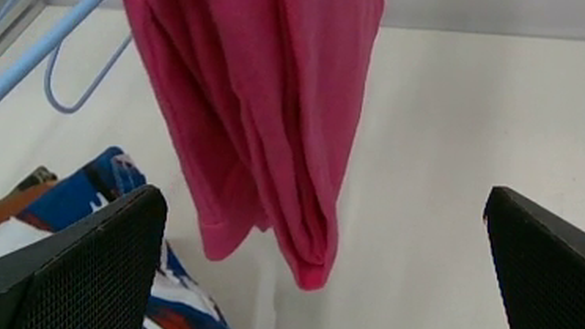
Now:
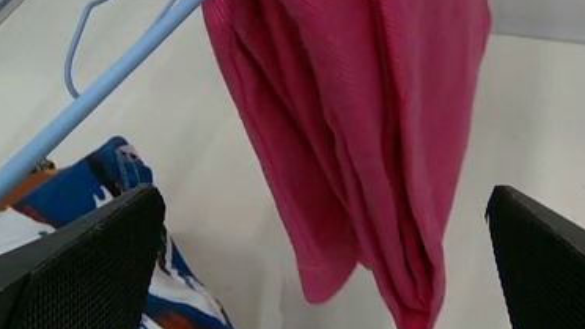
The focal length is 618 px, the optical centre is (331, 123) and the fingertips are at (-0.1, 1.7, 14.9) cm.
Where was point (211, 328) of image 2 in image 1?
[205, 324]
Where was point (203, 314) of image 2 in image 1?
[197, 311]
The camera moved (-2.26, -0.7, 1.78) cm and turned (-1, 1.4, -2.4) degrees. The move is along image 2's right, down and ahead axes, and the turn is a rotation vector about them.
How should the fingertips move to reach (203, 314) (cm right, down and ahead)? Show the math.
Match in image 1: (197, 311)
Lens distortion: small
Corrected for the turn = (197, 311) rotated by (1, -1.4, 2.4) degrees = (174, 294)
Parallax in x = 174 - 203 = -29 px
Pixels from centre = 174 - 331 = -157 px
Depth = (focal length * move right - pixels from centre * move ahead) / parallax = (618 * (-2.26) - (-157) * 1.78) / (-29) = (-1396.68 - (-279.46)) / (-29) = -1117.22 / (-29) = 38.5 cm
Right of the camera = (x - centre x) * depth / focal length = (203 - 331) * 38.5 / 618 = -8.0 cm
Down from the camera = (y - centre y) * depth / focal length = (314 - 123) * 38.5 / 618 = 11.9 cm
Offset = (right, down, depth) - fingertips = (-8.0, 11.9, 38.5) - (-0.1, 1.7, 14.9) = (-7.9, 10.2, 23.6) cm
Between the fingers? no
